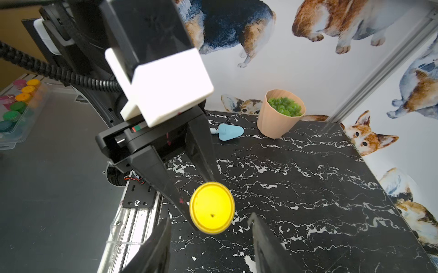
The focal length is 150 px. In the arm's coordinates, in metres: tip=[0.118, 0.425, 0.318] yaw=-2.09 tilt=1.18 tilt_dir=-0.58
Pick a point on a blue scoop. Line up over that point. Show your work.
Blue scoop: pixel (228, 132)
Where the gripper would land: (211, 229)
Error right in the picture ≈ 0.092 m
Error up in the picture ≈ 0.338 m
Picture right, in the arm's axes = (cos(yaw), sin(yaw)) = (cos(-2.09), sin(-2.09)) = (-0.496, -0.868)
Picture up, in the arm's axes = (-sin(yaw), cos(yaw)) = (0.868, -0.496)
Move = error right · picture right + error up · picture up = 0.092 · (-0.496, -0.868) + 0.338 · (0.868, -0.496) = (0.248, -0.248) m
Goal = tip + move = (0.118, 0.425) + (0.248, -0.248) = (0.366, 0.177) m
Distance to move = √(0.248² + (-0.248)²) = 0.351 m
Lined up already (within 0.02 m)? 0.351 ≥ 0.02, so no
